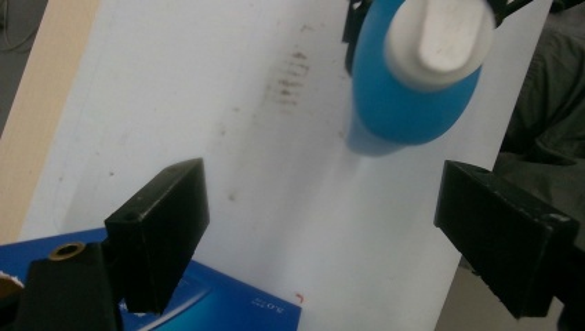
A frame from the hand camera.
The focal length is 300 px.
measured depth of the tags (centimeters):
No tags in view
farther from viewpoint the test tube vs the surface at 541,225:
No test tube in this image
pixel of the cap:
442,35
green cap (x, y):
Not in the image
